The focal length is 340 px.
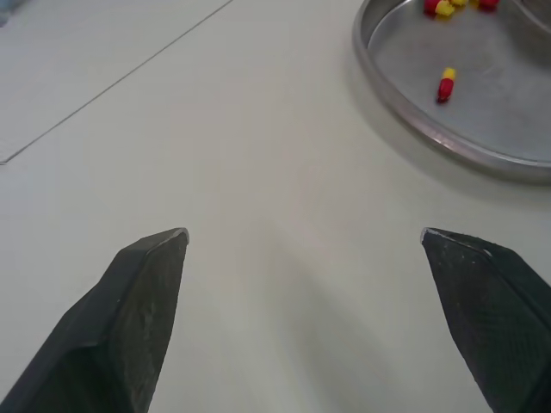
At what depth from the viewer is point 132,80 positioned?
30.2cm

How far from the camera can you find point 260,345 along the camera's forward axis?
6.15 inches

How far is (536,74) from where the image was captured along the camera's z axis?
187mm

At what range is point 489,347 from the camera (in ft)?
0.232

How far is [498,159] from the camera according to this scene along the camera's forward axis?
0.156 m

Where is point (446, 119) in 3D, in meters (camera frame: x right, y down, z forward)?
(0.094, -0.049, 0.188)

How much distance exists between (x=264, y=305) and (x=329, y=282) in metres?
0.033

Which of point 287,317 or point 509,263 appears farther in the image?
point 287,317

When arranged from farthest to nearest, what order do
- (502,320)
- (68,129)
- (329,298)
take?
1. (68,129)
2. (329,298)
3. (502,320)

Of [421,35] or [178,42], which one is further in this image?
[178,42]

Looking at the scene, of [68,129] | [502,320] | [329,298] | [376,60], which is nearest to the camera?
[502,320]

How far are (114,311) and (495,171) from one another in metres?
0.175

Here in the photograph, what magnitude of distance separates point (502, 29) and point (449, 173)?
113 mm

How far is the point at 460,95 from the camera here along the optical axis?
0.193m

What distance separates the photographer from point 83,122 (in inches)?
11.66

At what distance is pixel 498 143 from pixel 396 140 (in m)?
0.050

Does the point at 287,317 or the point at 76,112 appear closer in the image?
the point at 287,317

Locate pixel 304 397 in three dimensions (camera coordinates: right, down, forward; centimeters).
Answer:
(1.1, 8.1, 14.3)

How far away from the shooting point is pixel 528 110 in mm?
178

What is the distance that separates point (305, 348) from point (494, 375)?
94mm

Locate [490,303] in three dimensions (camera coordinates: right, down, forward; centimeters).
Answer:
(4.4, 2.0, 7.0)

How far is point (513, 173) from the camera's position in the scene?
157 mm
